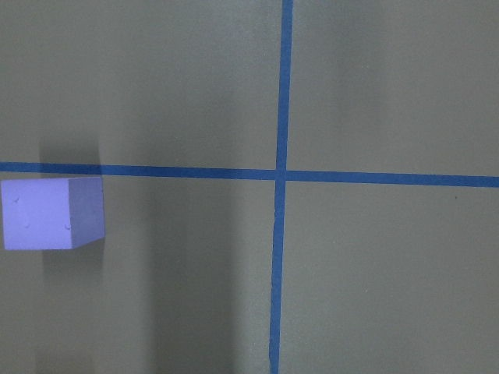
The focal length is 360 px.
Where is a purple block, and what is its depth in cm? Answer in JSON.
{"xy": [56, 213], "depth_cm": 30.4}
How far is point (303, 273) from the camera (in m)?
0.35
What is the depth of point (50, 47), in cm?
36.0
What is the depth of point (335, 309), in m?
0.35
